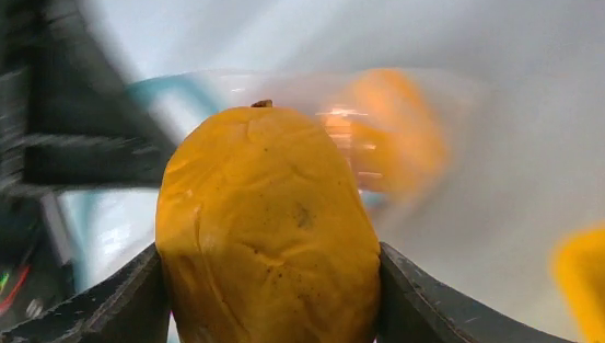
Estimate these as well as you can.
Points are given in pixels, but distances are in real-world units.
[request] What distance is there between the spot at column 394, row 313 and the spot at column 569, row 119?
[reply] About 268 millimetres, straight-line.
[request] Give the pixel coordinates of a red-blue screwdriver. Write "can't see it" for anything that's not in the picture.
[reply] can't see it
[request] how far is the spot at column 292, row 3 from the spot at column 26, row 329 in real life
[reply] roughly 426 millimetres
